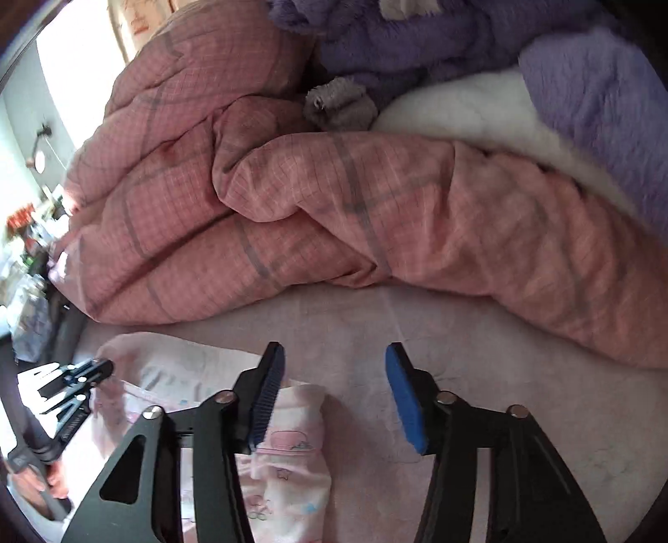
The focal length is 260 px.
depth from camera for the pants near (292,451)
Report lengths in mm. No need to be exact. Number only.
106
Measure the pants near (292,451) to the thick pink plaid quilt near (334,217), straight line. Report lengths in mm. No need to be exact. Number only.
132
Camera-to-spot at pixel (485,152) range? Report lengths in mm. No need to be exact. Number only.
121
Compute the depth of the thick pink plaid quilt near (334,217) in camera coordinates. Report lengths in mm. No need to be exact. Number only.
150
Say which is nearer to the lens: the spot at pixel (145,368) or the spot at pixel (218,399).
spot at pixel (218,399)
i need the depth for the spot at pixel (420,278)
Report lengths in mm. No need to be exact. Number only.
142
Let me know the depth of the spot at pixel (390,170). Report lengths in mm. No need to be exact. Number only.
132
